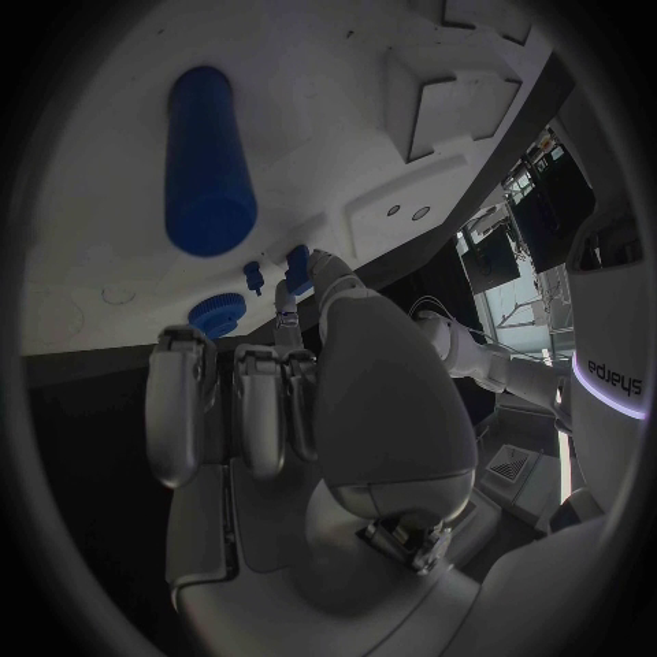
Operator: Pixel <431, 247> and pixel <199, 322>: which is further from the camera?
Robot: pixel <431, 247>
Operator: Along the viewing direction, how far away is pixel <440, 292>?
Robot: 1185 mm
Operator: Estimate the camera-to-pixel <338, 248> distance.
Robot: 178 mm
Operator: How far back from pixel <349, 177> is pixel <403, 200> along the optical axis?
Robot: 32 mm
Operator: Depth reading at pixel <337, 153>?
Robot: 80 mm
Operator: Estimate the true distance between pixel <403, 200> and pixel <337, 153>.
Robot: 80 mm
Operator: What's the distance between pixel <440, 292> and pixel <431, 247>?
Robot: 995 mm
